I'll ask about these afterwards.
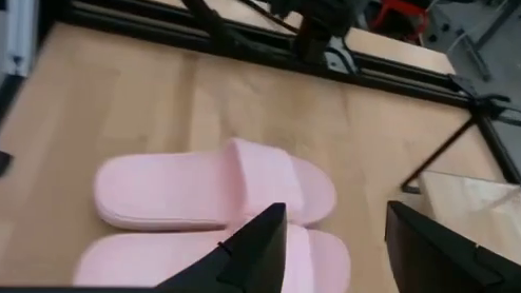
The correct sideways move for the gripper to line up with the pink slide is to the left.
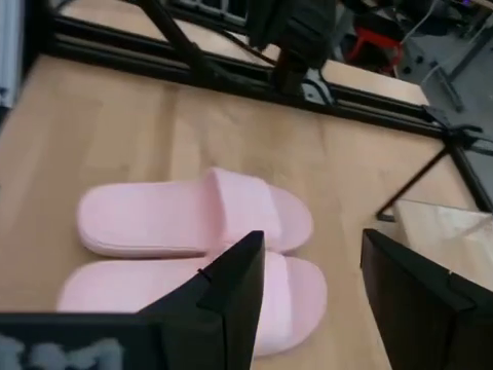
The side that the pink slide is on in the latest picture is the left.
